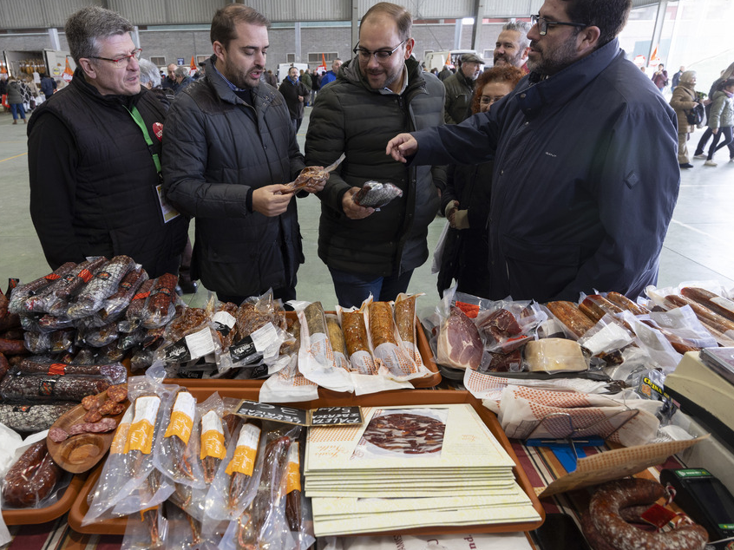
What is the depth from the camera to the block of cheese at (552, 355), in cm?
138.8
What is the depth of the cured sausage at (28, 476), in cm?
108.9
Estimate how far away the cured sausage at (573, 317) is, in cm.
156.9
